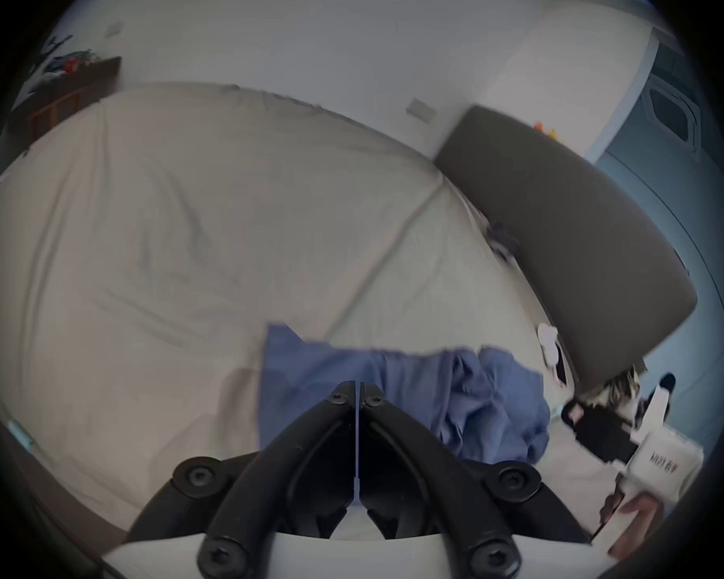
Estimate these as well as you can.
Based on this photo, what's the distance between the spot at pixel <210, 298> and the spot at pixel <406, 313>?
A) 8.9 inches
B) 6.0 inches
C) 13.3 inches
A)

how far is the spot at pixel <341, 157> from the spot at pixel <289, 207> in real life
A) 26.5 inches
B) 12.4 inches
B)

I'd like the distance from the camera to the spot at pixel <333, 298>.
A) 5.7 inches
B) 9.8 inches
B)

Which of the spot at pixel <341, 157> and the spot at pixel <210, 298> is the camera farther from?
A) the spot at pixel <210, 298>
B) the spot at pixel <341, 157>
B)

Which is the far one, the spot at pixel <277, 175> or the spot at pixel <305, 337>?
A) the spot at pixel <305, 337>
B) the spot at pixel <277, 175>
B)

